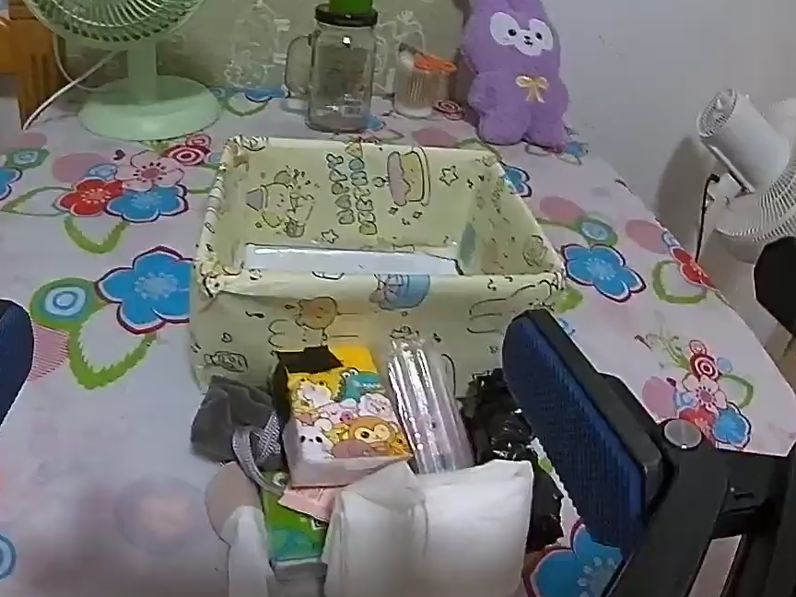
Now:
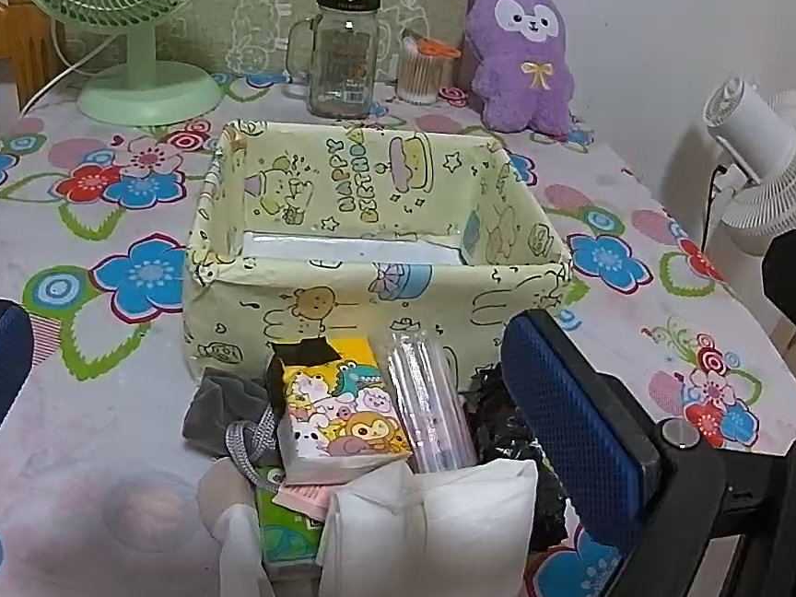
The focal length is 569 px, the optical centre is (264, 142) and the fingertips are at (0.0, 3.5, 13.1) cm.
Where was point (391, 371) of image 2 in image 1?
[391, 378]
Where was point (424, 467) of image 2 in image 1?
[424, 468]
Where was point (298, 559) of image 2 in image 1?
[303, 558]
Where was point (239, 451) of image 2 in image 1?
[246, 456]
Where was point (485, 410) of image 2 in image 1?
[481, 415]
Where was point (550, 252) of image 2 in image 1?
[544, 262]
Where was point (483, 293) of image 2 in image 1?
[479, 302]
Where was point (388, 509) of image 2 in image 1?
[390, 509]
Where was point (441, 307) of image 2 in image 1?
[439, 316]
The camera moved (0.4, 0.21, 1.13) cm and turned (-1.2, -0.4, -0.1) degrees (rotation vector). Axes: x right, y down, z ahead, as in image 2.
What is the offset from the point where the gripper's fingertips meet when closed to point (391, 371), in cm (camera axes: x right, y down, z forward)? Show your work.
In image 1: (391, 378)
Lens distortion: too large to triangulate
Depth ~ 24.3 cm
Right of the camera ~ 5.8 cm
Down from the camera ~ 10.6 cm
From the fingertips = (right, down, depth) - fingertips = (5.8, 10.6, 24.3) - (0.0, 3.5, 13.1) = (5.8, 7.1, 11.2) cm
Between the fingers? no
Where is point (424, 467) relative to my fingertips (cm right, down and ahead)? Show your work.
In image 1: (424, 468)
Lens distortion: too large to triangulate
Depth ~ 21.1 cm
Right of the camera ~ 6.9 cm
Down from the camera ~ 14.1 cm
From the fingertips = (right, down, depth) - fingertips = (6.9, 14.1, 21.1) - (0.0, 3.5, 13.1) = (6.9, 10.6, 8.0) cm
Between the fingers? no
